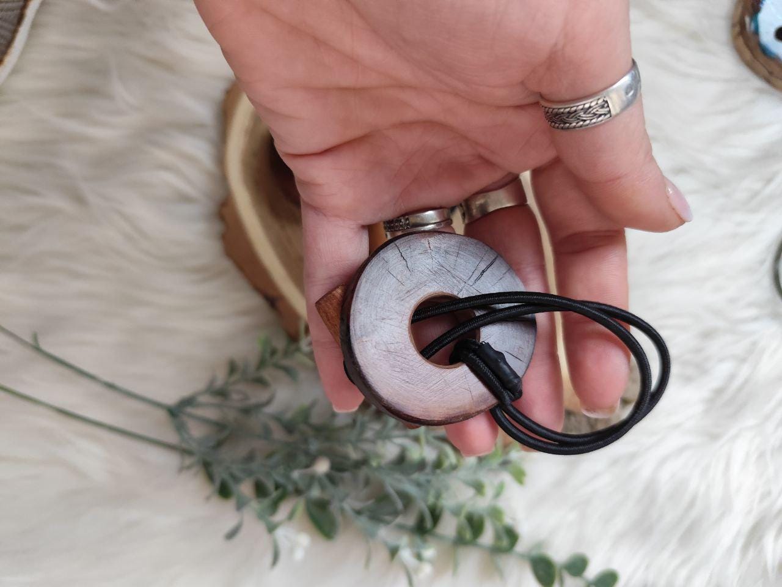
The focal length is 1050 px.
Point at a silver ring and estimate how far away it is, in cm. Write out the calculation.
Location: (594, 105)
Endpoints: (548, 123), (639, 86)
Size in pixels = sqrt((639 - 548)^2 + (123 - 86)^2) = 98 px
Physical size: about 2.1 cm
Depth = focal length * physical size / size in pixels = 1050 * 2.1 / 98 = 22.5 cm
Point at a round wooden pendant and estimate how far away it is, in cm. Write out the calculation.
Location: (393, 338)
Endpoints: (404, 419), (445, 233)
Size in pixels = sqrt((445 - 404)^2 + (419 - 233)^2) = 190 px
Physical size: about 4.2 cm
Depth = focal length * physical size / size in pixels = 1050 * 4.2 / 190 = 23.2 cm
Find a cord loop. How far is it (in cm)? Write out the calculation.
Location: (512, 390)
Endpoints: (413, 321), (660, 397)
Size in pixels = sqrt((660 - 413)^2 + (397 - 321)^2) = 258 px
Physical size: about 5.6 cm
Depth = focal length * physical size / size in pixels = 1050 * 5.6 / 258 = 22.8 cm
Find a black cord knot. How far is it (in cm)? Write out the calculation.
Location: (489, 369)
Endpoints: (459, 341), (520, 397)
Size in pixels = sqrt((520 - 459)^2 + (397 - 341)^2) = 83 px
Physical size: about 1.8 cm
Depth = focal length * physical size / size in pixels = 1050 * 1.8 / 83 = 22.8 cm
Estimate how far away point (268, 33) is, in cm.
23.4
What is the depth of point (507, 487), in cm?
28.7
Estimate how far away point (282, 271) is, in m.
0.285
